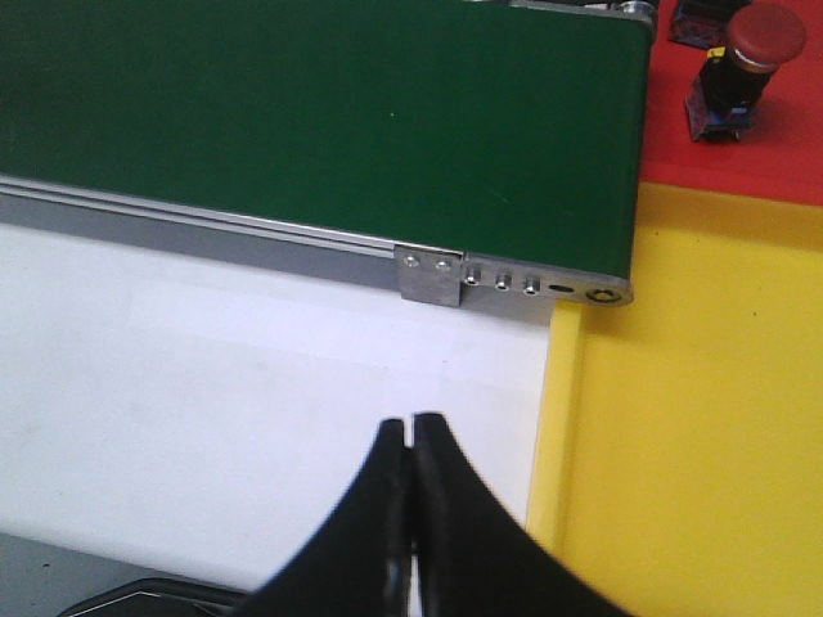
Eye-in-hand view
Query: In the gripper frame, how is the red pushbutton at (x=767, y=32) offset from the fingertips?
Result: 0.176 metres right / 0.082 metres up / 0.238 metres forward.
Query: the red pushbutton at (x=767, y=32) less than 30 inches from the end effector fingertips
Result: Yep.
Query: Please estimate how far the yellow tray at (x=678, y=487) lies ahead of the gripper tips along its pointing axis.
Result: About 0.161 metres.
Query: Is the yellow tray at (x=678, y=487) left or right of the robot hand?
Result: Right.
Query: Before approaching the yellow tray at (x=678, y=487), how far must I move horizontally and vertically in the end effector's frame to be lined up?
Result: 0.132 metres right / 0.129 metres down.
